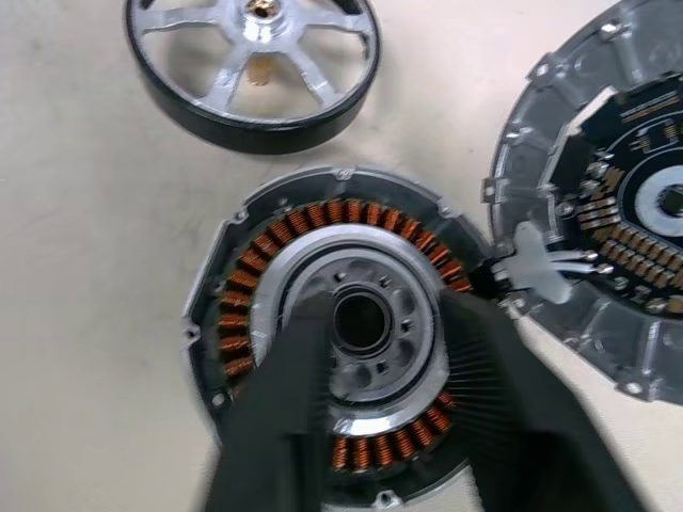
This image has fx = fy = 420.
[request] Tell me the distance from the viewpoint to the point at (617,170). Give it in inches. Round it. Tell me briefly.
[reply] Somewhere near 4 inches.
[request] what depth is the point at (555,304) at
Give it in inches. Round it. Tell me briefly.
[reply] Maybe 4 inches.
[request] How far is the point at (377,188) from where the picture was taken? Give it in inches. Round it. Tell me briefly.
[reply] About 5 inches.
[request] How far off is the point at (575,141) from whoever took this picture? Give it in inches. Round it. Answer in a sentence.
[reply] It's roughly 4 inches from the lens.
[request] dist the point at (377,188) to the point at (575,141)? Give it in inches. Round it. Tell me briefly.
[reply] Best guess: 2 inches.
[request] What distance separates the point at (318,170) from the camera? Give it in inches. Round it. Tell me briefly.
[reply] Roughly 5 inches from the viewpoint.
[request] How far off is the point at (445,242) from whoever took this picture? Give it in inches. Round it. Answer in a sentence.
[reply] That's 5 inches.
